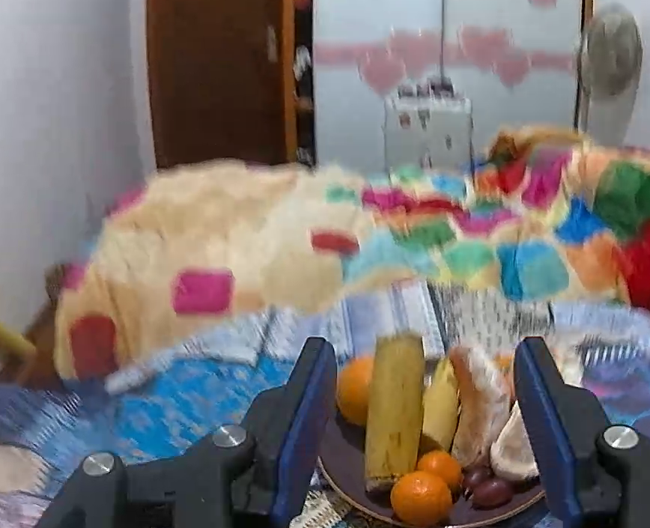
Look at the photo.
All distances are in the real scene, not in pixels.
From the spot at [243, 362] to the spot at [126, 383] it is 7.4 inches.
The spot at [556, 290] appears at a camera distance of 24.8 inches.
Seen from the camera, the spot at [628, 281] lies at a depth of 24.2 inches.
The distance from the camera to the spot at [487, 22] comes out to 74.0 inches.
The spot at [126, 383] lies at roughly 22.6 inches from the camera.
